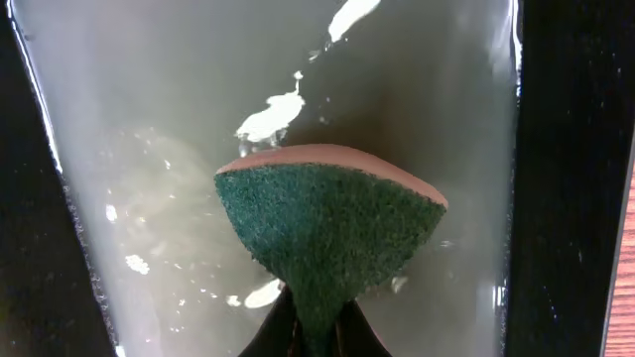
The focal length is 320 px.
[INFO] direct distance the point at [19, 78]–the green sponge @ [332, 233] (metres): 0.126
